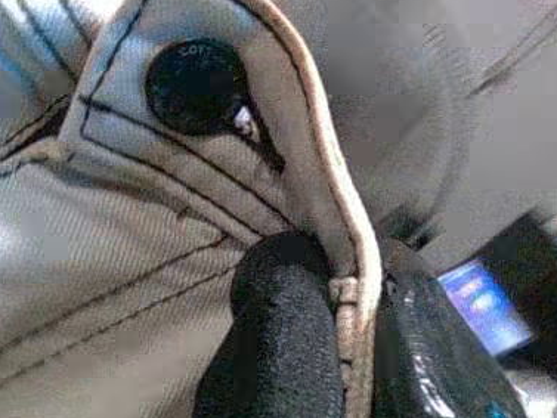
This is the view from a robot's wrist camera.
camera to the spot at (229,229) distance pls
4.0 inches.
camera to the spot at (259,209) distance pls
3.8 inches.
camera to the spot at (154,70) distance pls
3.6 inches.
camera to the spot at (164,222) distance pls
4.0 inches.
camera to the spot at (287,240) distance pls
3.2 inches.
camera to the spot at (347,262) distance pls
3.1 inches.
